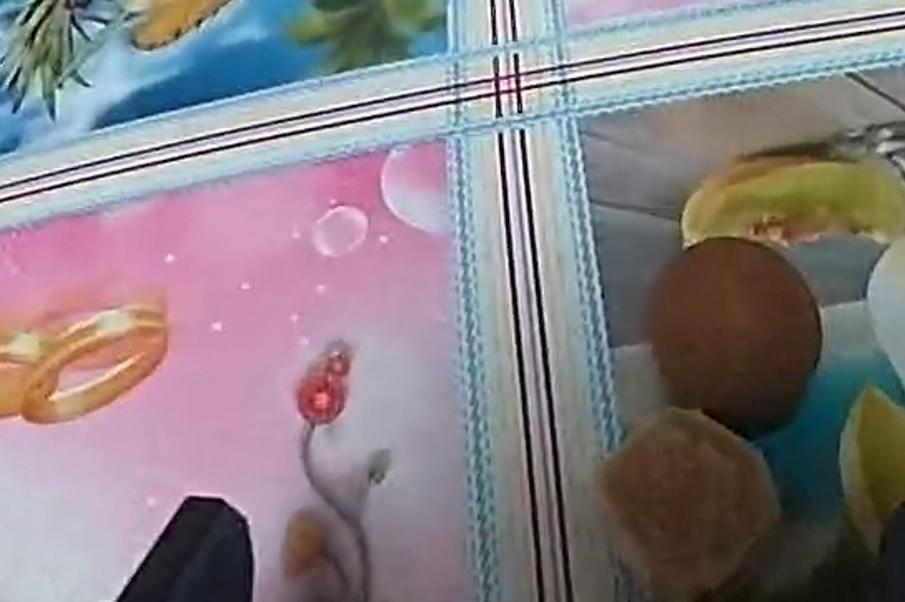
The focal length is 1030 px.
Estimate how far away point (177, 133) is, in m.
0.192
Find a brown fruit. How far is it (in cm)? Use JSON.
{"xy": [734, 333], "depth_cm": 13.1}
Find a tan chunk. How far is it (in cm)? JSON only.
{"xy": [689, 496], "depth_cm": 12.4}
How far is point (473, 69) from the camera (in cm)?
18.7
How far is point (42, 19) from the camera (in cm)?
22.4
